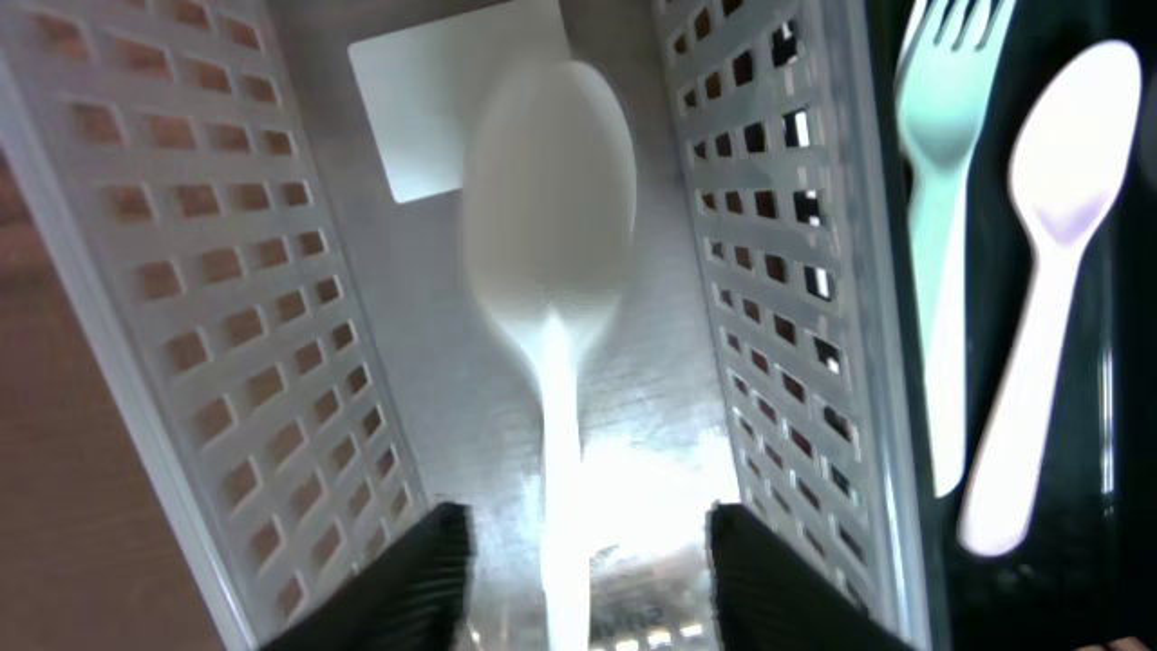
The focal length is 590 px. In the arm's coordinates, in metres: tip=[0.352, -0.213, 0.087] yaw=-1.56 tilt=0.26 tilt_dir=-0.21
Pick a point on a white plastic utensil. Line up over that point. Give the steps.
White plastic utensil: at (1074, 141)
Where the gripper would land: (562, 375)
Offset right in the image ≈ 0.146 m
Offset up in the image ≈ 0.071 m
Image right, in the arm's axes = (cos(yaw), sin(yaw)) = (cos(-1.56), sin(-1.56)) = (0.011, -1.000)
Image up, in the arm's axes = (-sin(yaw), cos(yaw)) = (1.000, 0.011)
Move = offset right × image right + offset up × image up = 0.146 × (0.011, -1.000) + 0.071 × (1.000, 0.011) = (0.073, -0.145) m
Target = tip + move = (0.352, -0.213) + (0.073, -0.145) = (0.425, -0.358) m
Distance to move = √(0.073² + (-0.145)²) = 0.162 m
Lined up before moving (within 0.02 m)? 0.162 ≥ 0.02, so no
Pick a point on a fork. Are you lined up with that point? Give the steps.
Fork: at (953, 55)
Where the gripper would land: (562, 375)
Offset right in the image ≈ 0.106 m
Offset up in the image ≈ 0.093 m
Image right, in the arm's axes = (cos(yaw), sin(yaw)) = (cos(-1.56), sin(-1.56)) = (0.011, -1.000)
Image up, in the arm's axes = (-sin(yaw), cos(yaw)) = (1.000, 0.011)
Move = offset right × image right + offset up × image up = 0.106 × (0.011, -1.000) + 0.093 × (1.000, 0.011) = (0.094, -0.105) m
Target = tip + move = (0.352, -0.213) + (0.094, -0.105) = (0.446, -0.318) m
Distance to move = √(0.094² + (-0.105)²) = 0.141 m
Lined up (within 0.02 m)? 0.141 ≥ 0.02, so no
